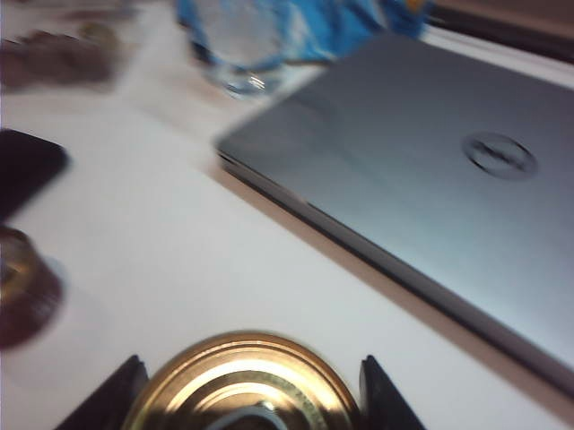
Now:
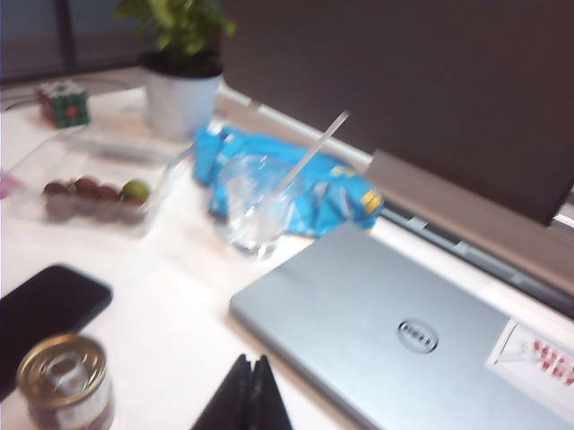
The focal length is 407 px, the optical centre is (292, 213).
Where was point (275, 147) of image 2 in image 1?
out of view
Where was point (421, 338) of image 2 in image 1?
[503, 158]
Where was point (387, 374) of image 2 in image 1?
[448, 210]
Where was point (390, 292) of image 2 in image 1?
[451, 106]
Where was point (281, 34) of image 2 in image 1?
out of view
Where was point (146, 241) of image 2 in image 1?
[116, 96]
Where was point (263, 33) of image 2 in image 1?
out of view
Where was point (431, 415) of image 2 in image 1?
[526, 257]
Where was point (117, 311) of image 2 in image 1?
[75, 176]
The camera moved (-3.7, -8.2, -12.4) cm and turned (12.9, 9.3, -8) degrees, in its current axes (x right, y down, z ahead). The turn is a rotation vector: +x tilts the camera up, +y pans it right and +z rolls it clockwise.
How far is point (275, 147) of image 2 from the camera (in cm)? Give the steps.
Match in image 1: out of view, so can't triangulate
Depth: about 67.4 cm
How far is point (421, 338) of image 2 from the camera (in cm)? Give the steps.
Match in image 1: (503, 158)
Lens distortion: small
With the camera's turn undone = (503, 158) rotated by (-12.9, -9.3, 8) degrees = (424, 274)
Shift in y = 274 - 338 = -64 px
Pixels from centre = 274 - 213 = 61 px
Depth = (focal length * move down - pixels from centre * move ahead) / shift = (407 * (-8.2) - 61 * (-12.4)) / (-64) = (-3337.4 - (-756.4)) / (-64) = -2581 / (-64) = 40.3 cm
